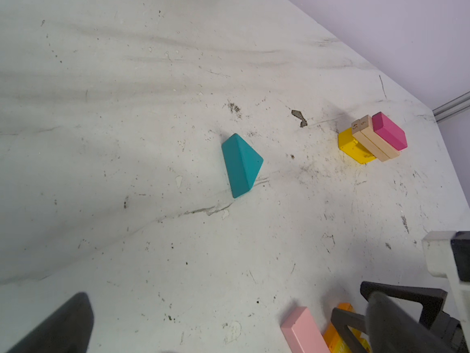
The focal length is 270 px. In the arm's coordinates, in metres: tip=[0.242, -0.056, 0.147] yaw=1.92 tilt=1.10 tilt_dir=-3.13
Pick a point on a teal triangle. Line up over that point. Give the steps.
Teal triangle: at (243, 159)
Spot straight below the gripper: (126, 321)
Gap right in the image ≈ 0.082 m
Gap up in the image ≈ 0.130 m
Image right, in the arm's axes = (cos(yaw), sin(yaw)) = (cos(1.92), sin(1.92)) = (-0.342, 0.940)
Image up, in the arm's axes = (-sin(yaw), cos(yaw)) = (-0.940, -0.342)
Move = gap right × image right + gap up × image up = 0.082 × (-0.342, 0.940) + 0.130 × (-0.940, -0.342) = (-0.150, 0.033) m
New position = tip + move = (0.242, -0.056) + (-0.150, 0.033) = (0.092, -0.023) m
Length of the move = √((-0.150)² + 0.033²) = 0.154 m
Already lined up (within 0.02 m)? 0.154 ≥ 0.02, so no
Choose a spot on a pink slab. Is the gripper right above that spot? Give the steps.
Pink slab: at (308, 345)
Spot straight below the gripper: (126, 321)
Gap right in the image ≈ 0.160 m
Gap up in the image ≈ -0.019 m
Image right, in the arm's axes = (cos(yaw), sin(yaw)) = (cos(1.92), sin(1.92)) = (-0.342, 0.940)
Image up, in the arm's axes = (-sin(yaw), cos(yaw)) = (-0.940, -0.342)
Move = gap right × image right + gap up × image up = 0.160 × (-0.342, 0.940) + (-0.019) × (-0.940, -0.342) = (-0.037, 0.157) m
New position = tip + move = (0.242, -0.056) + (-0.037, 0.157) = (0.205, 0.101) m
Length of the move = √((-0.037)² + 0.157²) = 0.161 m
Lined up (within 0.02 m)? 0.161 ≥ 0.02, so no
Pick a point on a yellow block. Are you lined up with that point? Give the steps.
Yellow block: at (351, 148)
Spot straight below the gripper: (126, 321)
Gap right in the image ≈ 0.302 m
Gap up in the image ≈ 0.220 m
Image right, in the arm's axes = (cos(yaw), sin(yaw)) = (cos(1.92), sin(1.92)) = (-0.342, 0.940)
Image up, in the arm's axes = (-sin(yaw), cos(yaw)) = (-0.940, -0.342)
Move = gap right × image right + gap up × image up = 0.302 × (-0.342, 0.940) + 0.220 × (-0.940, -0.342) = (-0.310, 0.209) m
New position = tip + move = (0.242, -0.056) + (-0.310, 0.209) = (-0.068, 0.153) m
Length of the move = √((-0.310)² + 0.209²) = 0.374 m
Lined up (within 0.02 m)? 0.374 ≥ 0.02, so no
